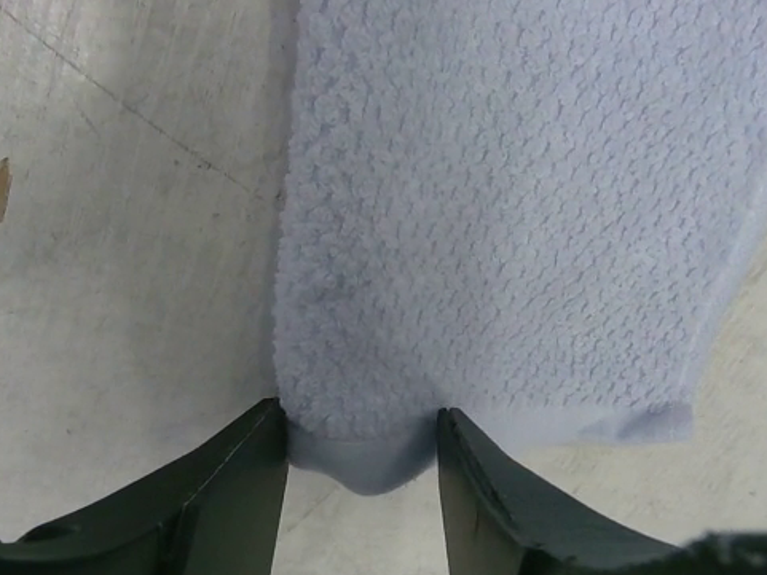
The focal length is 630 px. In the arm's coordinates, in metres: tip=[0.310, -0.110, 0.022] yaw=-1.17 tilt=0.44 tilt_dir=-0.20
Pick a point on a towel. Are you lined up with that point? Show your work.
Towel: pixel (542, 148)
Where the gripper would land: (361, 420)
Offset right in the picture ≈ 0.041 m
Offset up in the picture ≈ 0.060 m
Picture right, in the arm's axes = (cos(yaw), sin(yaw)) = (cos(-1.17), sin(-1.17)) = (0.390, -0.921)
Picture up, in the arm's axes = (-sin(yaw), cos(yaw)) = (0.921, 0.390)
Move = offset right × picture right + offset up × picture up = 0.041 × (0.390, -0.921) + 0.060 × (0.921, 0.390) = (0.071, -0.014) m
New position = tip + move = (0.310, -0.110) + (0.071, -0.014) = (0.381, -0.124) m
Distance to move = √(0.071² + (-0.014)²) = 0.072 m
Lined up (within 0.02 m)? 0.072 ≥ 0.02, so no
